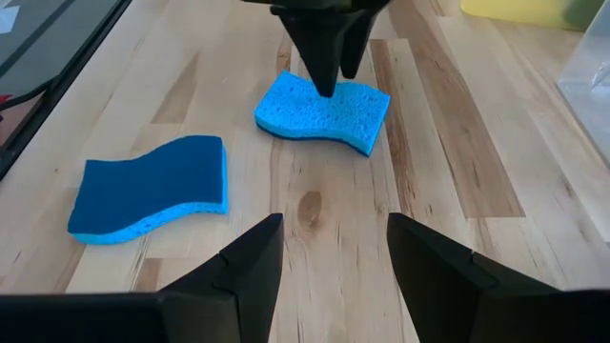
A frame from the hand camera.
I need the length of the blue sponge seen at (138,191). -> ~0.106 m.
